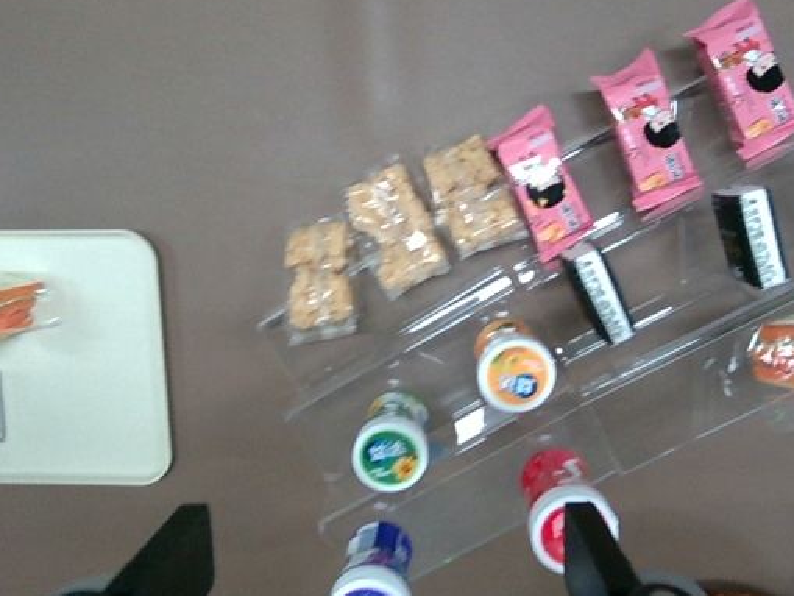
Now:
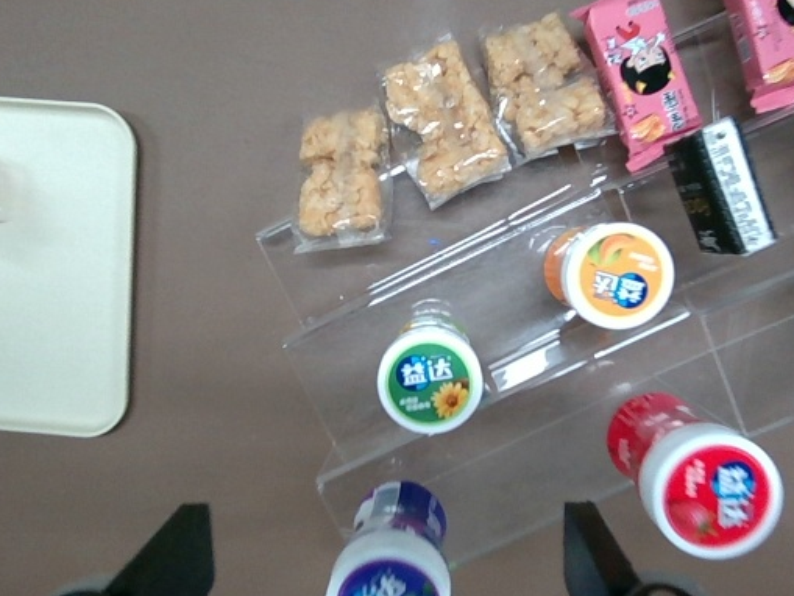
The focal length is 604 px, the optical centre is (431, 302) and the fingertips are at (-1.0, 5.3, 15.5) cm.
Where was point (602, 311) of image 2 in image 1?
[506, 401]
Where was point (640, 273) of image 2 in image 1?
[531, 373]
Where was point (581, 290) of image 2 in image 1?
[489, 388]
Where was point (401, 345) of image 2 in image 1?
[367, 433]
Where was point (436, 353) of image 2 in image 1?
[393, 437]
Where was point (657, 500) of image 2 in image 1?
[536, 537]
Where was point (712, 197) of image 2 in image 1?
[586, 304]
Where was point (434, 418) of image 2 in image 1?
[395, 481]
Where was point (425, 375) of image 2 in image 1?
[385, 453]
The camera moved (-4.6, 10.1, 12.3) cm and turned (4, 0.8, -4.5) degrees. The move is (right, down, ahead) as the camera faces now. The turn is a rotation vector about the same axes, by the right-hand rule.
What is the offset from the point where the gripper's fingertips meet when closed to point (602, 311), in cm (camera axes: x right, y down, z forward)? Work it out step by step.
Match in image 1: (506, 401)
Lens distortion: small
Without the rotation = (506, 401) rotated by (-4, -0.8, 4.5) degrees = (489, 450)
Parallax in y = 450 - 311 = 139 px
Pixels from centre = 450 - 302 = 148 px
Depth = (focal length * move down - pixels from centre * move ahead) / parallax = (604 * 10.1 - 148 * 12.3) / 139 = (6100.4 - 1820.4) / 139 = 4280 / 139 = 30.8 cm
Right of the camera = (x - centre x) * depth / focal length = (602 - 431) * 30.8 / 604 = 8.7 cm
Down from the camera = (y - centre y) * depth / focal length = (311 - 302) * 30.8 / 604 = 0.5 cm
Offset = (right, down, depth) - fingertips = (8.7, 0.5, 30.8) - (-1.0, 5.3, 15.5) = (9.7, -4.8, 15.3) cm
Would the fingertips close on that exact spot? no
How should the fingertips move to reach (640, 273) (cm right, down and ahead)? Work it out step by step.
Match in image 1: (531, 373)
Lens distortion: small
Without the rotation = (531, 373) rotated by (-4, -0.8, 4.5) degrees = (516, 423)
Parallax in y = 423 - 273 = 150 px
Pixels from centre = 423 - 302 = 121 px
Depth = (focal length * move down - pixels from centre * move ahead) / parallax = (604 * 10.1 - 121 * 12.3) / 150 = (6100.4 - 1488.3) / 150 = 4612.1 / 150 = 30.7 cm
Right of the camera = (x - centre x) * depth / focal length = (640 - 431) * 30.7 / 604 = 10.6 cm
Down from the camera = (y - centre y) * depth / focal length = (273 - 302) * 30.7 / 604 = -1.5 cm
Offset = (right, down, depth) - fingertips = (10.6, -1.5, 30.7) - (-1.0, 5.3, 15.5) = (11.6, -6.8, 15.2) cm
Would the fingertips close on that exact spot? no
